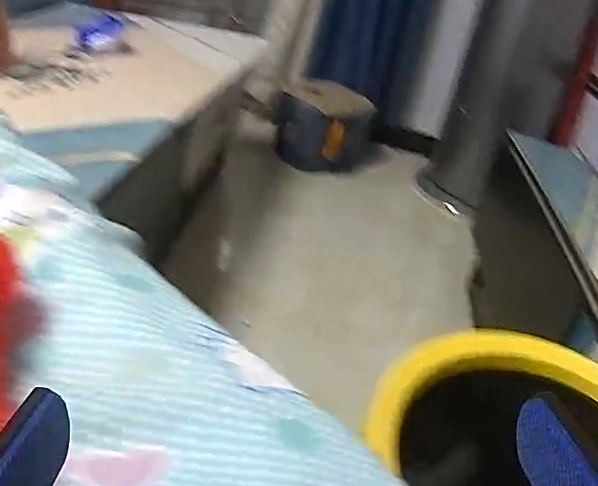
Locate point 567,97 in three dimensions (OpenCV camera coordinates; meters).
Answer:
(0.922, -0.499, 1.711)

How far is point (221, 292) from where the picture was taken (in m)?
1.223

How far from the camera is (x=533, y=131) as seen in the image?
1.752 metres

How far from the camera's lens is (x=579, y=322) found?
2.412 feet

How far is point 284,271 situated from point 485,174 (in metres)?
0.841

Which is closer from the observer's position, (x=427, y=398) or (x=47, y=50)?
(x=427, y=398)

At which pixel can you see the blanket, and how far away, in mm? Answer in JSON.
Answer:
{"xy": [153, 374], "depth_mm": 240}

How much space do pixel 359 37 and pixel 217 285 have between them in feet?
3.706

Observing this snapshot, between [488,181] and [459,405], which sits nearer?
[459,405]

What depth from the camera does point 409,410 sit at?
368mm

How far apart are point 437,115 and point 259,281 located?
3.976 ft

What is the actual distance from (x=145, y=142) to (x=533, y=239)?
2.299 feet

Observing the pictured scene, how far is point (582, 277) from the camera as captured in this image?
0.752m

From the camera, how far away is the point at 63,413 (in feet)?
0.335

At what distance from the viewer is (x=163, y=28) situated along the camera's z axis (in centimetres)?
146.6

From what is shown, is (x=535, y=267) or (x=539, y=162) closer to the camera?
(x=535, y=267)

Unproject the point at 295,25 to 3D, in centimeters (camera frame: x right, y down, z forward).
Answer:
(-1.1, -78.7, 191.7)

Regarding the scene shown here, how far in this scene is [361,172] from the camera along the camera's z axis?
76.58 inches
